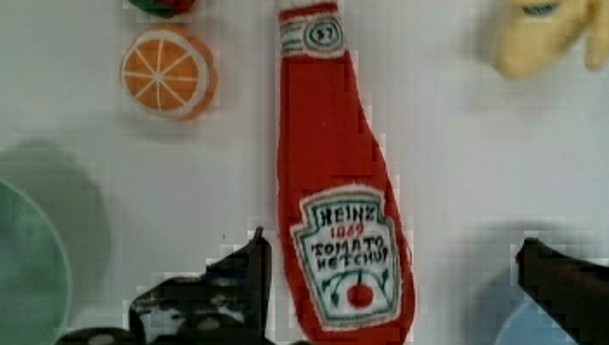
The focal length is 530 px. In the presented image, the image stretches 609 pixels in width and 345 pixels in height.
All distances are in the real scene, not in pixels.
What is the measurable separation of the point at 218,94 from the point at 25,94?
4.66 inches

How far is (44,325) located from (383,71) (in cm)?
24.9

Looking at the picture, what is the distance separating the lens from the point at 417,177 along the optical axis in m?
0.32

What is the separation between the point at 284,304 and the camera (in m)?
0.33

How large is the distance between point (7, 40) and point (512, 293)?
34.0 cm

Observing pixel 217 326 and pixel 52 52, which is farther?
pixel 52 52

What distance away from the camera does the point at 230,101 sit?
1.059 ft

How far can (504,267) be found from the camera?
318 millimetres

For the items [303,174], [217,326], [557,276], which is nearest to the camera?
[217,326]

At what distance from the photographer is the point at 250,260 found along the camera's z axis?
137mm

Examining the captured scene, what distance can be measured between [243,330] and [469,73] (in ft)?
0.88

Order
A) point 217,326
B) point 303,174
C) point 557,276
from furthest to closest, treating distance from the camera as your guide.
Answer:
point 303,174 → point 557,276 → point 217,326

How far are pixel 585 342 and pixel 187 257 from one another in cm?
22.8

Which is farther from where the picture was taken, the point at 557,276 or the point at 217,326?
the point at 557,276

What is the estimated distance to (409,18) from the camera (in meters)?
0.33

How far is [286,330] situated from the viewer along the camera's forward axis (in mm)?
326

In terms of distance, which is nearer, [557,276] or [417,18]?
[557,276]

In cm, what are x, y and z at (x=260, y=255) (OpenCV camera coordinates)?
(-1.2, 2.2, 14.1)

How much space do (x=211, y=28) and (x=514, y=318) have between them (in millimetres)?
247

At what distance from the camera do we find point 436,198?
1.050 ft

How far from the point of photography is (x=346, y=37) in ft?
1.05

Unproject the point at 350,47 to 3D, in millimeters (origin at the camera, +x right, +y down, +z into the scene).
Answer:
(28, -75, 321)

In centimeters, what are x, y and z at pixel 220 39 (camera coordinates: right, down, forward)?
(-5.1, -8.2, 32.4)
